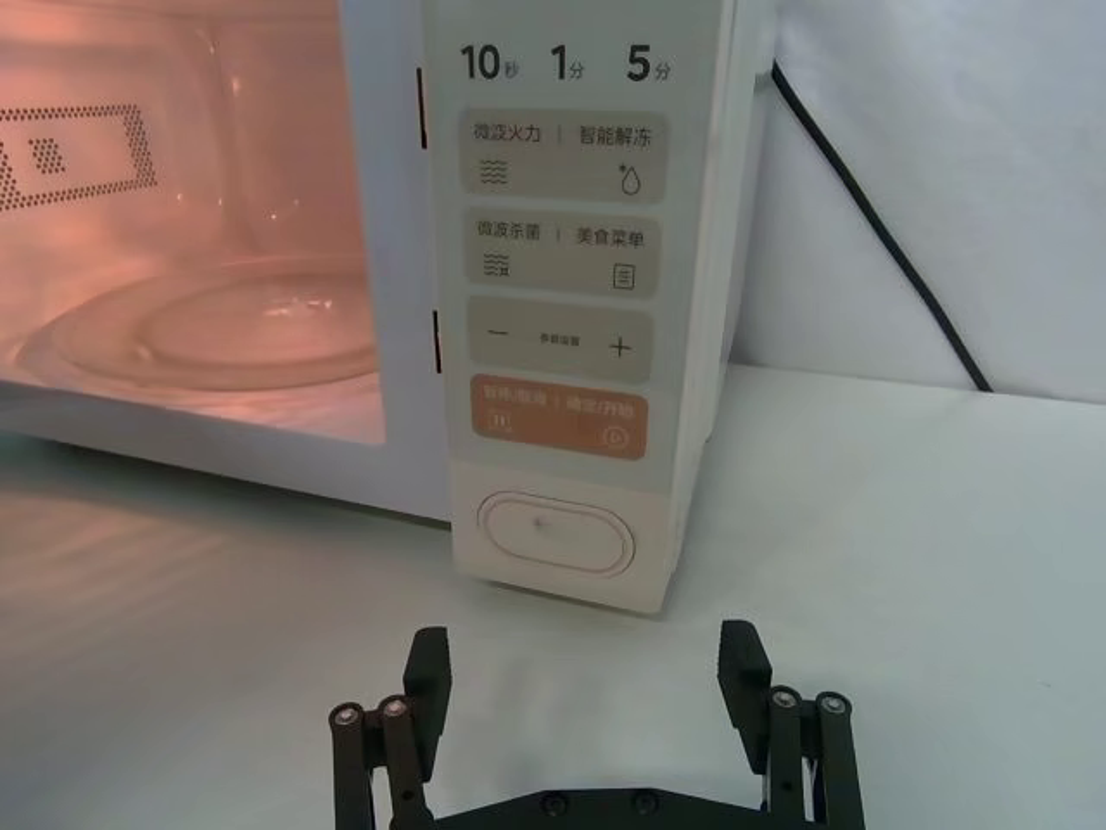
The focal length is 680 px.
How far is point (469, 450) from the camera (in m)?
0.236
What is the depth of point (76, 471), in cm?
35.9
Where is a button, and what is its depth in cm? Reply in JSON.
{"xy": [553, 535], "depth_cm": 24.1}
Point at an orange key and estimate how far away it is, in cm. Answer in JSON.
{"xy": [557, 415], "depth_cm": 21.9}
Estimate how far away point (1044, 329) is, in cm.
42.8
